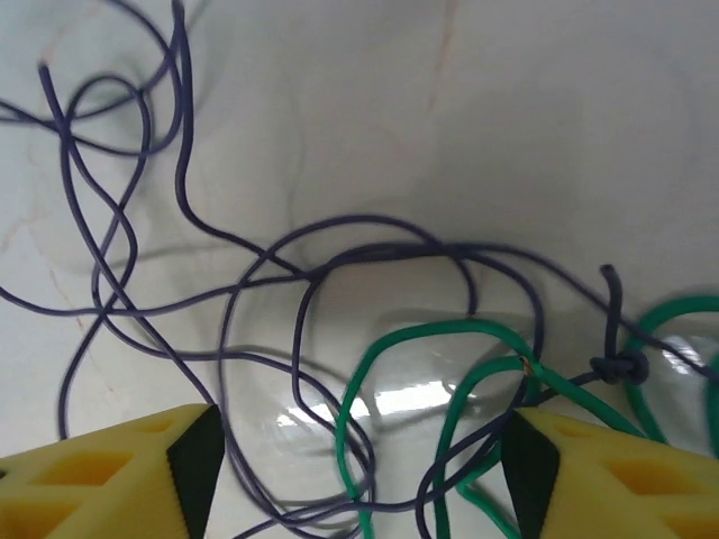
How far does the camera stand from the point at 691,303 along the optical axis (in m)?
0.09

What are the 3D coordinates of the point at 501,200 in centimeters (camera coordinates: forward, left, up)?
(9.2, -3.0, 1.4)

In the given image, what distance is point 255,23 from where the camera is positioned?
3.82 inches

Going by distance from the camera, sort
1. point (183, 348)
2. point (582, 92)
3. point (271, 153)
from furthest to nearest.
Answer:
point (183, 348) → point (271, 153) → point (582, 92)

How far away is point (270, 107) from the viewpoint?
0.10m

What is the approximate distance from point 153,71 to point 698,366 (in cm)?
13.9

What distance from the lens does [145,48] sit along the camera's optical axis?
4.17 inches

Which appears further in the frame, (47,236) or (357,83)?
(47,236)

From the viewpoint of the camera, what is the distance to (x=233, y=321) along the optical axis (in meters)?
0.12

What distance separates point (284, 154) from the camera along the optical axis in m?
0.10

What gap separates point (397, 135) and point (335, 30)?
2.5cm

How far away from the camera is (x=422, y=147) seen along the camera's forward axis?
94 mm

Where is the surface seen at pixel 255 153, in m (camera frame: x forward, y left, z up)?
(0.105, 0.024, 0.028)

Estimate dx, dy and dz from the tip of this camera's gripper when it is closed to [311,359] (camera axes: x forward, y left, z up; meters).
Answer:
(0.021, 0.013, 0.010)

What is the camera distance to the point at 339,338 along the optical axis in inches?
4.37

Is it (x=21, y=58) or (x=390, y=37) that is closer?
(x=390, y=37)

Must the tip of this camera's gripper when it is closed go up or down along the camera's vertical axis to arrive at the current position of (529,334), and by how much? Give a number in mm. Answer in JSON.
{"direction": "up", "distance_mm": 19}

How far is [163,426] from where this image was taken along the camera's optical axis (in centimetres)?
8.0

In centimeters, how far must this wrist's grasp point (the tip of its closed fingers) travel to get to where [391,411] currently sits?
2.0

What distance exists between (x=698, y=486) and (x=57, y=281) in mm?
160

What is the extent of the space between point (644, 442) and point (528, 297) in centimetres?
3.4

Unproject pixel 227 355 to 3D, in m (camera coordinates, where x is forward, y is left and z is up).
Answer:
(0.122, 0.036, -0.024)

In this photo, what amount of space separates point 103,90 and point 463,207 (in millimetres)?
95

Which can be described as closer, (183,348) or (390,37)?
(390,37)

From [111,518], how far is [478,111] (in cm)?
9.0

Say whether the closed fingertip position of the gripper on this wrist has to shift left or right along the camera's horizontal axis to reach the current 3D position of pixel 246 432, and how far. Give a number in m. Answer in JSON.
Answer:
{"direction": "left", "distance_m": 0.033}

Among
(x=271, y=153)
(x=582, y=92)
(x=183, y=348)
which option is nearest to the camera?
(x=582, y=92)
